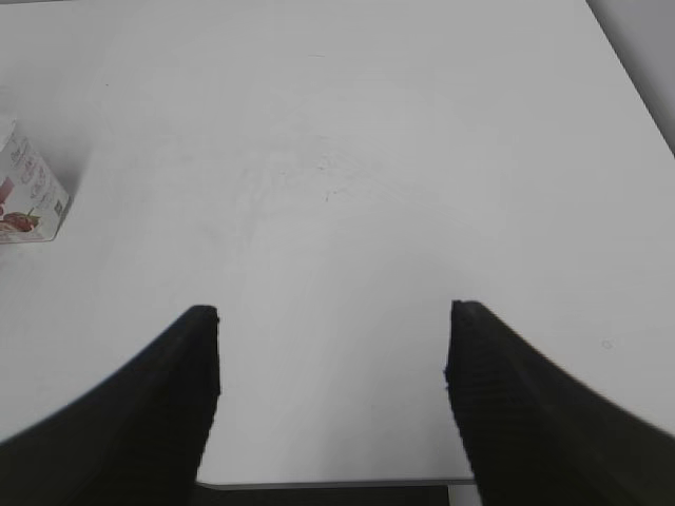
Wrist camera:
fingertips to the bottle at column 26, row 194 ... 37.6 centimeters
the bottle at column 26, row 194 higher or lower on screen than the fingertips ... higher
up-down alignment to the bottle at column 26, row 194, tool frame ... 6.6 centimeters down
